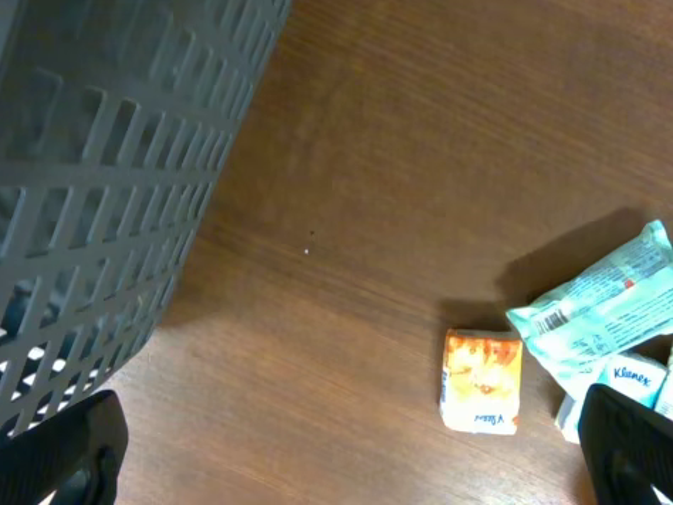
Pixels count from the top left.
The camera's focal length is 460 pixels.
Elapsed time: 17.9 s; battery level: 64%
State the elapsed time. 17.9 s
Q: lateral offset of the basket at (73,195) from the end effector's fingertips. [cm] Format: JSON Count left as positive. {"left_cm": 10.9}
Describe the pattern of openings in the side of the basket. Rows of narrow elongated slots
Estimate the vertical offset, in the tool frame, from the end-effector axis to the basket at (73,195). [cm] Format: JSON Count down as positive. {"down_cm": -1.4}
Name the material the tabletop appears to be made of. Wood
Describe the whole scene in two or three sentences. A brown wood-grain surface holds a few small packages at the lower right, including an orange-and-white pack, a light teal packet and a white pack marked Kleenex. A grey slotted basket fills the left side. Two dark gripper fingers show at the bottom left and bottom right edges.
